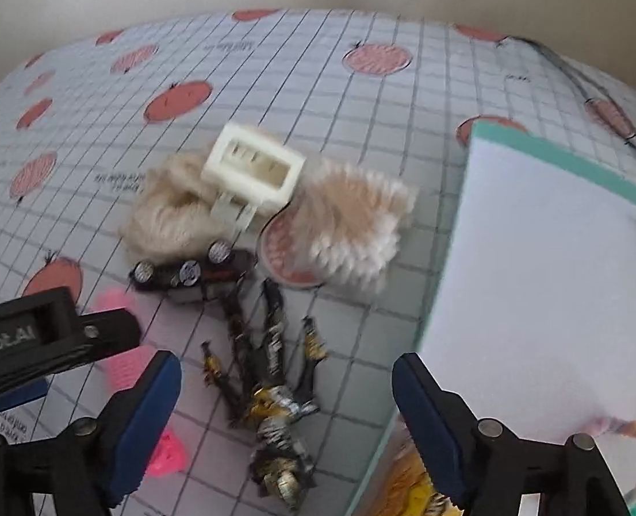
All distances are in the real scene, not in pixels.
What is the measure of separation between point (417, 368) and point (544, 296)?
0.424 ft

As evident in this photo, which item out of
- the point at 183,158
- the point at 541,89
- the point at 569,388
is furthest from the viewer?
the point at 541,89

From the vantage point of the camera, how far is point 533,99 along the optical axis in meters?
0.267

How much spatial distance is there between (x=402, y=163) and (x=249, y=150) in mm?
108

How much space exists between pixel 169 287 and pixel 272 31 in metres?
0.344

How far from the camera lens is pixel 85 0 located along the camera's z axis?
0.463 m

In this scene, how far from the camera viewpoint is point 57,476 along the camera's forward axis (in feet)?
0.157

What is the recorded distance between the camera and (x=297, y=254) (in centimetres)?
19.5

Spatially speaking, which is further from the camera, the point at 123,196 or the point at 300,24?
the point at 300,24

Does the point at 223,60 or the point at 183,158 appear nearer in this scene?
the point at 183,158

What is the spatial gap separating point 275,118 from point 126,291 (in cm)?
17.7

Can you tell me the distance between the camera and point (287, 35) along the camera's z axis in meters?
0.349

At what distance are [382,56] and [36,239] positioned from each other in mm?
371

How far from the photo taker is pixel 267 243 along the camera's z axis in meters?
0.213

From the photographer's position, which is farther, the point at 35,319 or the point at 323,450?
the point at 323,450

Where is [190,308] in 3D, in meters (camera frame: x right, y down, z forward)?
(-0.074, 0.030, 0.196)

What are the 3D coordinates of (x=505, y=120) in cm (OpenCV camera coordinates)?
(16.1, -11.5, 25.4)

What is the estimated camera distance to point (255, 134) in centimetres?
19.1

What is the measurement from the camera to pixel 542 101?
0.266 metres

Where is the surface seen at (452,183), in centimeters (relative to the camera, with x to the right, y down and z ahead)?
(9.2, -5.0, 22.5)

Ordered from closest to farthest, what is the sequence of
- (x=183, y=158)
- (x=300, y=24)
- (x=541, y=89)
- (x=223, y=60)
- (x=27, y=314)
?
(x=27, y=314) → (x=183, y=158) → (x=541, y=89) → (x=223, y=60) → (x=300, y=24)

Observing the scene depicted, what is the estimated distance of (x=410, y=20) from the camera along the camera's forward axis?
349 mm

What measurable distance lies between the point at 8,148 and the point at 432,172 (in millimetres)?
520
